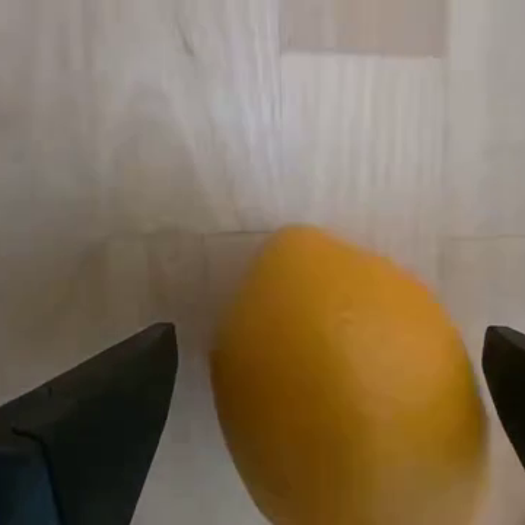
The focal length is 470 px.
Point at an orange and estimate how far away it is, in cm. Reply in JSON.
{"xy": [350, 406], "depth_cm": 8.3}
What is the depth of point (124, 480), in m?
0.082
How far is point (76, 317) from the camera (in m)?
0.118
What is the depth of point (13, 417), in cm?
6.3
